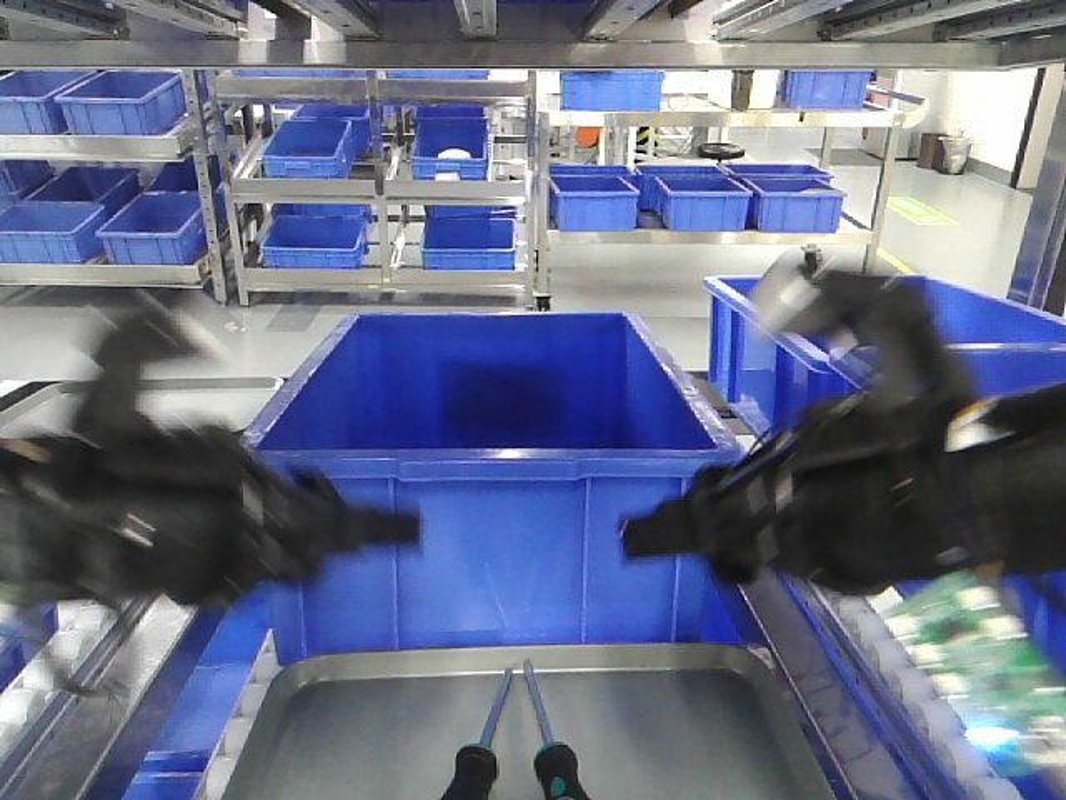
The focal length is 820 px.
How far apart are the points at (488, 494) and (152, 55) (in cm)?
81.0
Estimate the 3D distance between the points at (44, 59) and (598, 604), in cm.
97.4
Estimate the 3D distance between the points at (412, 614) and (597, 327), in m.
0.497
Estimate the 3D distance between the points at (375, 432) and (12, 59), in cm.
65.2
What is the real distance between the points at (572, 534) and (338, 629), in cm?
18.8
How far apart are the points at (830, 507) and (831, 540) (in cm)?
1.2
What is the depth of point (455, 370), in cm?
100.8
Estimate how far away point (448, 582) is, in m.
0.597
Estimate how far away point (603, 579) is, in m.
0.599
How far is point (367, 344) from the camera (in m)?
0.988
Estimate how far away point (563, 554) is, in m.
0.594
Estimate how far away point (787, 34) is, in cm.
108.0
